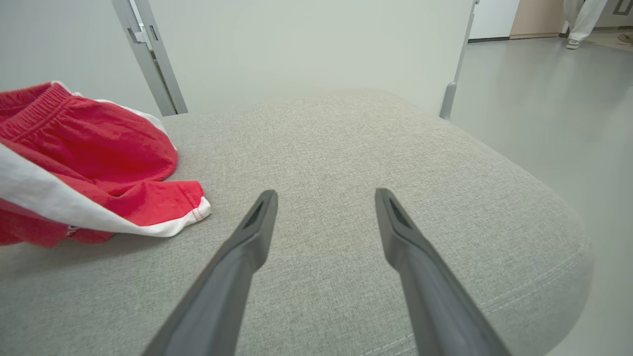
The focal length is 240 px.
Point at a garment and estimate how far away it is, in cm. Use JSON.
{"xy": [89, 163], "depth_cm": 22.9}
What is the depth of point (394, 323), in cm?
17.3
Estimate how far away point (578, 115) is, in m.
1.547
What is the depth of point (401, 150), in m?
0.323
